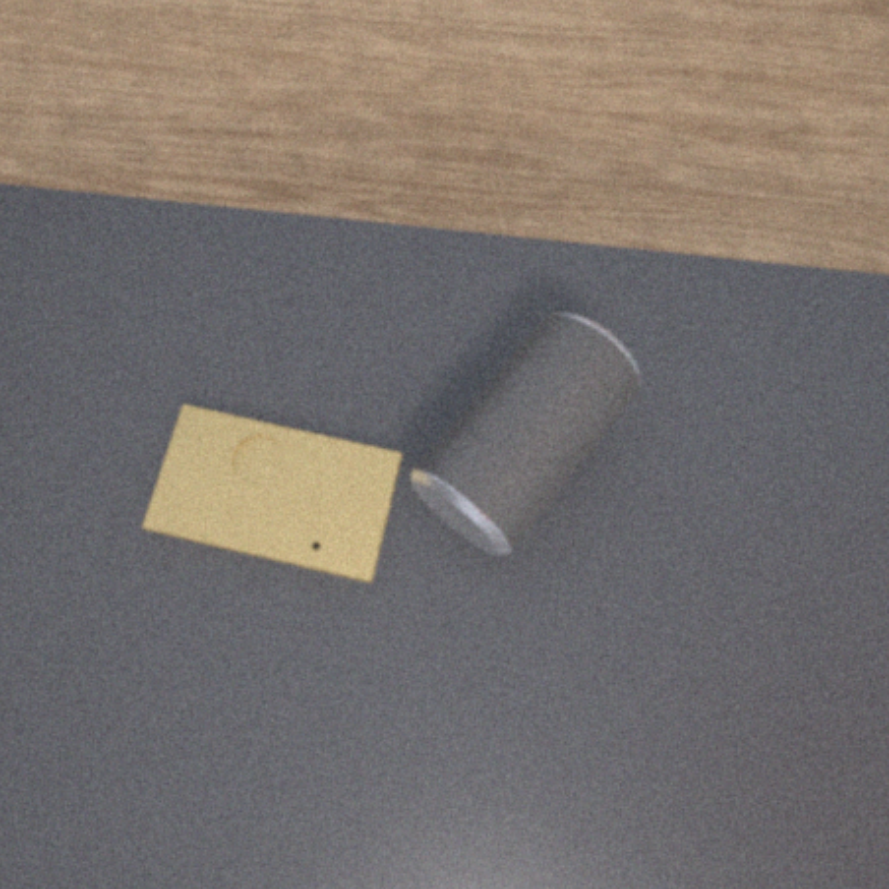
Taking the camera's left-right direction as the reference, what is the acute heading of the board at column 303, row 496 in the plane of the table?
12°

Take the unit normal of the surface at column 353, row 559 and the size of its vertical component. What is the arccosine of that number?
0°

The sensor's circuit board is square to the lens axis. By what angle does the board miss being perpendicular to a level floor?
74°

